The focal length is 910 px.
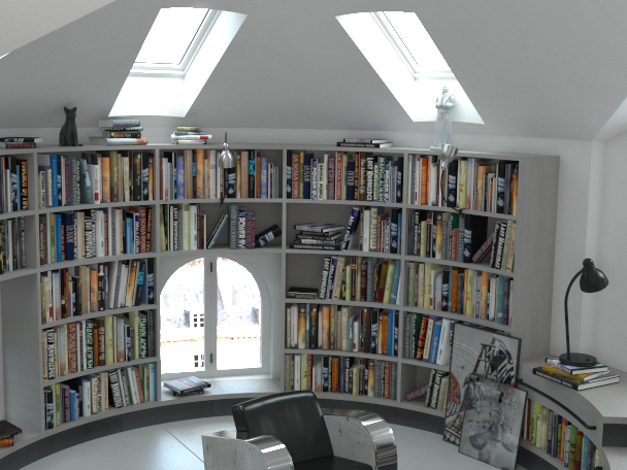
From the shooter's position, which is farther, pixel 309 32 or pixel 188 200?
pixel 188 200

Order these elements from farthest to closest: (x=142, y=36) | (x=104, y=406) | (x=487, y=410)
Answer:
(x=104, y=406) > (x=487, y=410) > (x=142, y=36)

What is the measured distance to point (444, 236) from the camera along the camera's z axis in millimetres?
6480

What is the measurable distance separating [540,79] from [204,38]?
2.36 meters

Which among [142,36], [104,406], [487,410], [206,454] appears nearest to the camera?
[206,454]

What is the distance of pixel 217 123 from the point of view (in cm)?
693

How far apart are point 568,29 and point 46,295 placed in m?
3.67

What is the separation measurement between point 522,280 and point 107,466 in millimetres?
2980

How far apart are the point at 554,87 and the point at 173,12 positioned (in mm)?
15026

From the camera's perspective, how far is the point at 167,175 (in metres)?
6.56

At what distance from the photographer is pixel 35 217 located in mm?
5898

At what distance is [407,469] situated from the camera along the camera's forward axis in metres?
6.00

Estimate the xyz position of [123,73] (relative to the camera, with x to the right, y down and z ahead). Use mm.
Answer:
(-1246, -1059, 6028)

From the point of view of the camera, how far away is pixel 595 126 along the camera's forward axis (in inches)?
220

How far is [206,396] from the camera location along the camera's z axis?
22.7 ft

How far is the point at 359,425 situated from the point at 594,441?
53.7 inches

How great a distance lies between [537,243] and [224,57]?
244 centimetres

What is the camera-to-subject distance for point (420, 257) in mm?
6594

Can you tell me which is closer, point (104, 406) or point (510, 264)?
point (510, 264)

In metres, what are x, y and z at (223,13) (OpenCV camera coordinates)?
(-0.60, -1.47, 6.08)

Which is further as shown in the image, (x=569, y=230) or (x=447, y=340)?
(x=447, y=340)

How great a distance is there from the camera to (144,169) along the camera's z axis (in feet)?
21.3

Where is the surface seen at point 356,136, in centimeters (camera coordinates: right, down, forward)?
(33, -76, 700)
